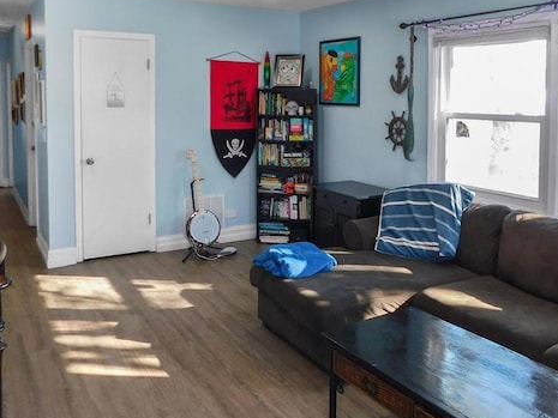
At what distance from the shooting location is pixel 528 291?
3323 millimetres

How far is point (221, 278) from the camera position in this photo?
5015mm

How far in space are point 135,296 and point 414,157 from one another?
241 centimetres

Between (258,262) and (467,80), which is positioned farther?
(467,80)

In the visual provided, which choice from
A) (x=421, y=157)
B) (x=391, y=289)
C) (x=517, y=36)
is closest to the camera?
(x=391, y=289)

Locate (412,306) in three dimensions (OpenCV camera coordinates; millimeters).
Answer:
(725, 529, 3322)

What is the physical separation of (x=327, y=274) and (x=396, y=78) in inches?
84.0

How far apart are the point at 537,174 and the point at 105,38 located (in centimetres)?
364

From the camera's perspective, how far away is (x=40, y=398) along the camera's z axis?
3.04 meters

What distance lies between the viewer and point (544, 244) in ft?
10.8

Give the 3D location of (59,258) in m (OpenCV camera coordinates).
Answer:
(-1.88, 0.43, 5.40)

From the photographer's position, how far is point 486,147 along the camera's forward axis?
4.39m

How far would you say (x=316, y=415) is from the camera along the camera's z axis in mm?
2834

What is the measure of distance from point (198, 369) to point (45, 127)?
117 inches

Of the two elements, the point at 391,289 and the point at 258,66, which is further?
the point at 258,66

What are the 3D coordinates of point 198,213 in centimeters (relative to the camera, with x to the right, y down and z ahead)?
(-72, 5, 559)

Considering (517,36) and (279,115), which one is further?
(279,115)

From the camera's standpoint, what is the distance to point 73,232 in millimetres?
5462

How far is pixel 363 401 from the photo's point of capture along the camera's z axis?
2.94 metres

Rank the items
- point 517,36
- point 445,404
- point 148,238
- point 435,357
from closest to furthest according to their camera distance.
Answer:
point 445,404 → point 435,357 → point 517,36 → point 148,238

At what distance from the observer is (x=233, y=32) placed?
5.97 m

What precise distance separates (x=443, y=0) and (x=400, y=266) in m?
2.08

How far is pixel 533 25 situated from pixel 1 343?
3463 mm
